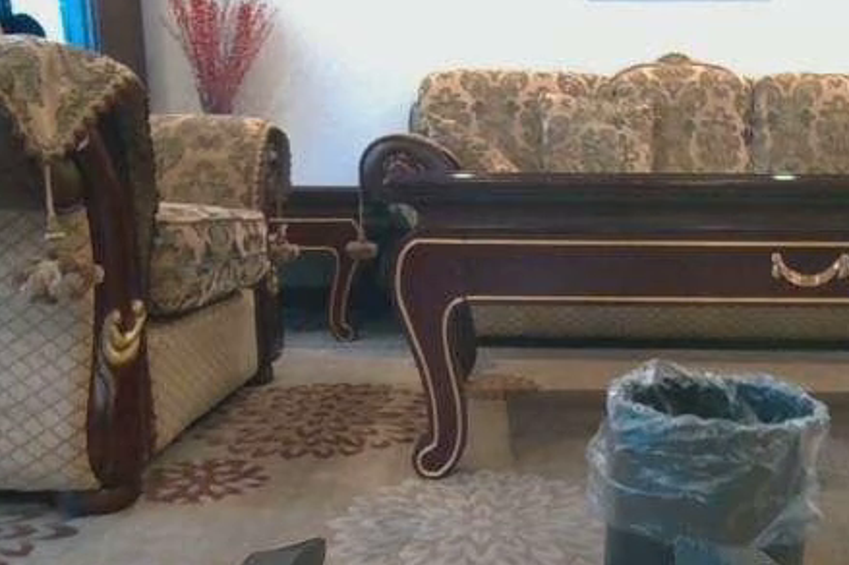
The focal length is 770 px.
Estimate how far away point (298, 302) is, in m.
2.922
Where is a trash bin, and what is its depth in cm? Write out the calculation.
Pixel: (702, 455)
Edge pixels: (588, 488), (819, 488)
Apparent size = 819 - 588 = 231 px
True size: about 22.9 cm
Distance from the camera = focal length * true size / apparent size = 770 * 22.9 / 231 = 76.3 cm
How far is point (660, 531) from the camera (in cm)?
77.6
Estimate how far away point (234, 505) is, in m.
1.196
